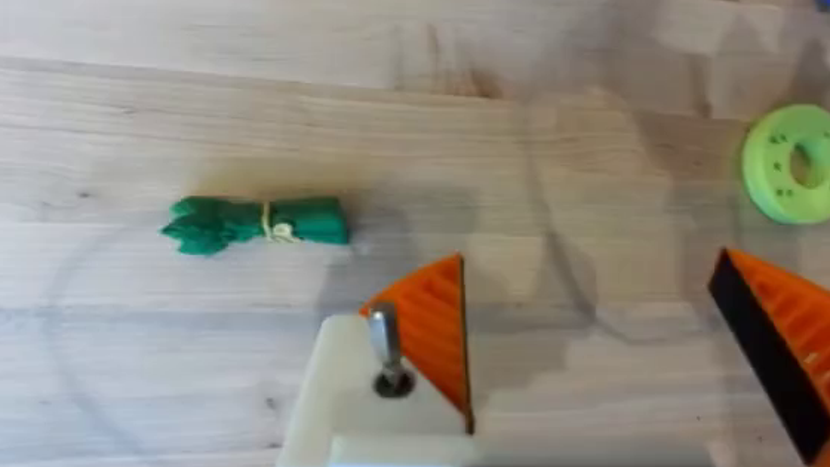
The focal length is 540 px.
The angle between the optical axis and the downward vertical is 8 degrees.
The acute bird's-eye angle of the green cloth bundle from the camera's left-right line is 1 degree.
